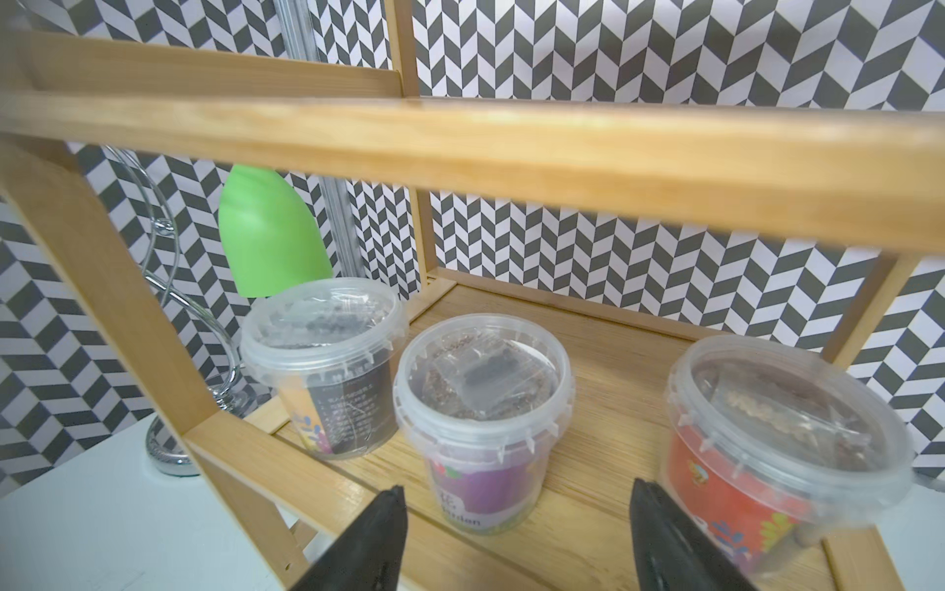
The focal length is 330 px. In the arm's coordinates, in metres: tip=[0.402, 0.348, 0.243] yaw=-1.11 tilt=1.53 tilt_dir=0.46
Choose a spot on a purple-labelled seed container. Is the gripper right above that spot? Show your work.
Purple-labelled seed container: at (481, 409)
Going straight down, the gripper lands at: (501, 498)
Error right in the image ≈ -0.007 m
Error up in the image ≈ 0.028 m
Image right, in the arm's axes = (cos(yaw), sin(yaw)) = (cos(-1.11), sin(-1.11)) = (0.445, -0.896)
Image up, in the arm's axes = (-sin(yaw), cos(yaw)) = (0.896, 0.445)
Move = error right × image right + error up × image up = -0.007 × (0.445, -0.896) + 0.028 × (0.896, 0.445) = (0.022, 0.019) m
Goal = tip + move = (0.402, 0.348) + (0.022, 0.019) = (0.424, 0.367) m
Length of the move = √(0.022² + 0.019²) = 0.029 m
Lined up (within 0.02 m)? 0.029 ≥ 0.02, so no
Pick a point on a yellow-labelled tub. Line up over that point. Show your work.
Yellow-labelled tub: at (328, 369)
Going straight down, the gripper lands at: (501, 498)
Error right in the image ≈ -0.069 m
Error up in the image ≈ 0.047 m
Image right, in the arm's axes = (cos(yaw), sin(yaw)) = (cos(-1.11), sin(-1.11)) = (0.445, -0.896)
Image up, in the arm's axes = (-sin(yaw), cos(yaw)) = (0.896, 0.445)
Move = error right × image right + error up × image up = -0.069 × (0.445, -0.896) + 0.047 × (0.896, 0.445) = (0.011, 0.083) m
Goal = tip + move = (0.402, 0.348) + (0.011, 0.083) = (0.413, 0.431) m
Length of the move = √(0.011² + 0.083²) = 0.084 m
Already lined up (within 0.02 m)? 0.084 ≥ 0.02, so no
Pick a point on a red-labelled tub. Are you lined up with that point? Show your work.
Red-labelled tub: at (783, 439)
Going straight down, the gripper lands at: (501, 498)
Error right in the image ≈ 0.092 m
Error up in the image ≈ 0.017 m
Image right, in the arm's axes = (cos(yaw), sin(yaw)) = (cos(-1.11), sin(-1.11)) = (0.445, -0.896)
Image up, in the arm's axes = (-sin(yaw), cos(yaw)) = (0.896, 0.445)
Move = error right × image right + error up × image up = 0.092 × (0.445, -0.896) + 0.017 × (0.896, 0.445) = (0.056, -0.075) m
Goal = tip + move = (0.402, 0.348) + (0.056, -0.075) = (0.458, 0.273) m
Length of the move = √(0.056² + (-0.075)²) = 0.094 m
Lined up (within 0.02 m)? 0.094 ≥ 0.02, so no
